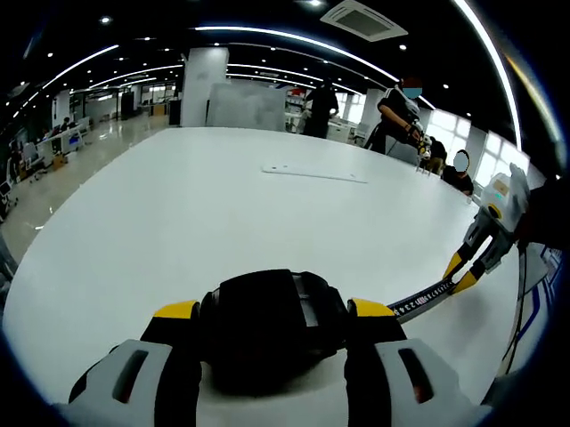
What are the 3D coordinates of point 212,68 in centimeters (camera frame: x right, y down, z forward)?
(-179.3, -391.7, 359.5)

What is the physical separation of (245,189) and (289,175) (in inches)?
5.32

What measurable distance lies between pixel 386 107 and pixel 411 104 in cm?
22.2

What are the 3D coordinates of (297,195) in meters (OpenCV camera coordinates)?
(0.033, -0.039, 0.349)

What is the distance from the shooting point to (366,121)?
507.4 cm

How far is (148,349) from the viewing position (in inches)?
1.86

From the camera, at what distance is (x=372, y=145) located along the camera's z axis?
1.317m

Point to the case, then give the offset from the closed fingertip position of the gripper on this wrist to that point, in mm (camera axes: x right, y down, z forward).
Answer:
[272,330], offset (-7, -12, -49)

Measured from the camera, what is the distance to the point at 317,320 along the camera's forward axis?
0.231 feet

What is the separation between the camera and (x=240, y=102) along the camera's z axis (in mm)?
904

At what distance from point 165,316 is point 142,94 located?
6.461 meters

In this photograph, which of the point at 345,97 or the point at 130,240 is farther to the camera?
the point at 345,97

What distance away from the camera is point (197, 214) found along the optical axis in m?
0.252

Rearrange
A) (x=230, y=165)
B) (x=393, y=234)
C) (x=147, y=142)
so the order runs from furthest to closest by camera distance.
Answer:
(x=147, y=142), (x=230, y=165), (x=393, y=234)

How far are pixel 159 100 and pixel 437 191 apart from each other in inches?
250.07

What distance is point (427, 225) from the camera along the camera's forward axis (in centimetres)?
35.7

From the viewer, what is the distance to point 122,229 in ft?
0.638
